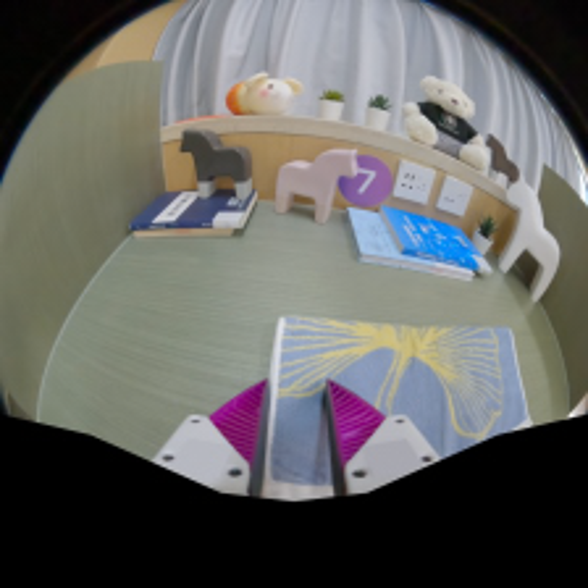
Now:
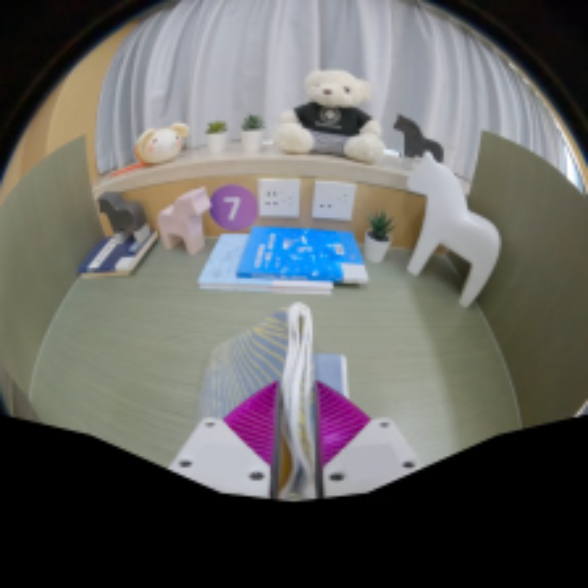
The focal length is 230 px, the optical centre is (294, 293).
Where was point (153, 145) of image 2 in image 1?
[268, 91]
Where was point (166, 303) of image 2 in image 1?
[323, 275]
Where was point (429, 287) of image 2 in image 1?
[513, 283]
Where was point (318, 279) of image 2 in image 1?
[464, 266]
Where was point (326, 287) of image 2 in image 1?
[469, 274]
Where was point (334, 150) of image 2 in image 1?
[451, 151]
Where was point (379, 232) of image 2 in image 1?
[487, 231]
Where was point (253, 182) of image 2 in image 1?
[394, 160]
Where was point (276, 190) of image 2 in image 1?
[415, 174]
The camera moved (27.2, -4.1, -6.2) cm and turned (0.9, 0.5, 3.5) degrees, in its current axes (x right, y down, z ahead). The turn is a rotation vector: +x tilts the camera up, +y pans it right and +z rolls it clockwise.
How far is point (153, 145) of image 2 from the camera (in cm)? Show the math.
Same point in image 1: (268, 91)
Lens distortion: too large to triangulate
Estimated depth ≈ 39.9 cm
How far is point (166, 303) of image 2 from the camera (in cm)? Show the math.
Same point in image 1: (323, 275)
Lens distortion: too large to triangulate
Estimated depth ≈ 37.9 cm
